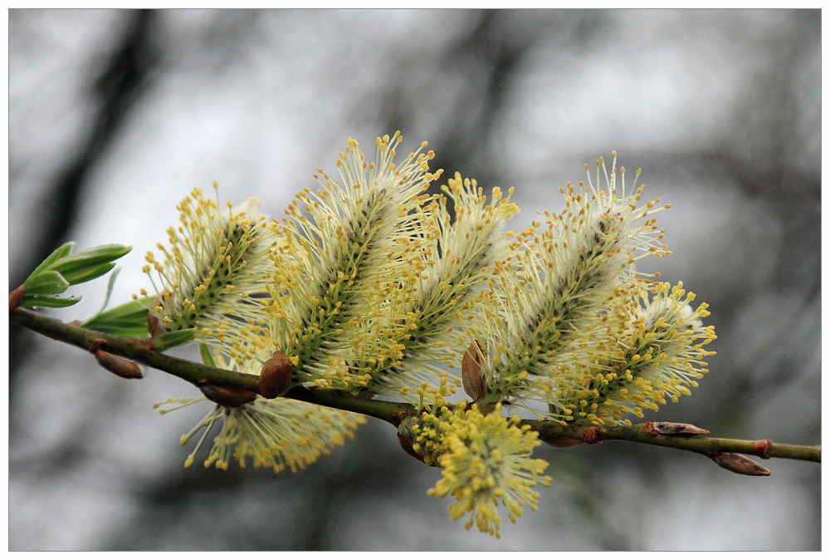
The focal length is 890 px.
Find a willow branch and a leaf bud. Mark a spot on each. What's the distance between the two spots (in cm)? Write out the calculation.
Willow branch: at (388, 406), depth: about 10.7 cm
Leaf bud: at (675, 429), depth: about 9.7 cm
Offset across the image: about 3.1 cm
Depth offset = 10.7 - 9.7 = 1.0 cm
Straight-line distance = sqrt(offset across the image^2 + depth offset^2) = sqrt(3.1^2 + 1.0^2) = 3.3 cm
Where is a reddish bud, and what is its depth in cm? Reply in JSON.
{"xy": [473, 371], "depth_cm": 10.5}
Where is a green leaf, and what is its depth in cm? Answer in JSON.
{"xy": [89, 262], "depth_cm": 11.9}
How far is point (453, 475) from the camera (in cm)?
9.1
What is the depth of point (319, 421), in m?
0.124
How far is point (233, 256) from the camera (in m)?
0.115
